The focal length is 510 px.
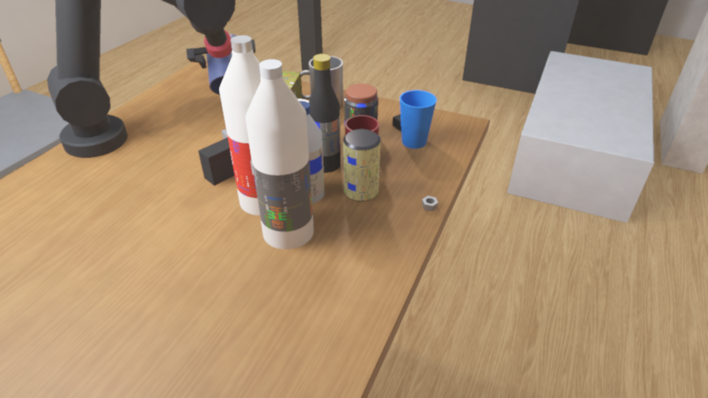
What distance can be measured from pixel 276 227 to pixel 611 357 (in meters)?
1.23

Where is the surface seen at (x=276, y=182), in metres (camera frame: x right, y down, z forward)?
(-0.117, -0.026, 0.776)

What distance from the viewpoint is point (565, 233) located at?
1.98 meters

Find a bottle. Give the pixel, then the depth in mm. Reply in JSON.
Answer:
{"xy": [280, 160], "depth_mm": 752}

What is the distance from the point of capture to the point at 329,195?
97.8cm

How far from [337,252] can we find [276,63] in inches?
12.81

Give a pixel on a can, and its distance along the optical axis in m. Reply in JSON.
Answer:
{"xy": [361, 164], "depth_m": 0.906}

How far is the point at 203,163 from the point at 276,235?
249 millimetres

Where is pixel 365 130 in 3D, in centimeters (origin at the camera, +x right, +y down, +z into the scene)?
(2.1, -12.3, 92.9)

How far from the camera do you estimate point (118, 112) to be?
4.008 feet

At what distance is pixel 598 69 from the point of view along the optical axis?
2428mm

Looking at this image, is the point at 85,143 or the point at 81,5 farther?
the point at 85,143

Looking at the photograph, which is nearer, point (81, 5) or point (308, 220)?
point (308, 220)

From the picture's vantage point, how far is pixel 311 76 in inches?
46.54

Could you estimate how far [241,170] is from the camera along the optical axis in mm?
878

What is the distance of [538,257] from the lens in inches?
73.83

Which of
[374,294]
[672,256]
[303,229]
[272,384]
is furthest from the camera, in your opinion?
[672,256]

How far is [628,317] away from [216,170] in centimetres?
140.8

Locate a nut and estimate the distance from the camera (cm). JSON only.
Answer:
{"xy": [430, 203], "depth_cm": 95.9}

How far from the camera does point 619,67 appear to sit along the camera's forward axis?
244.2 centimetres
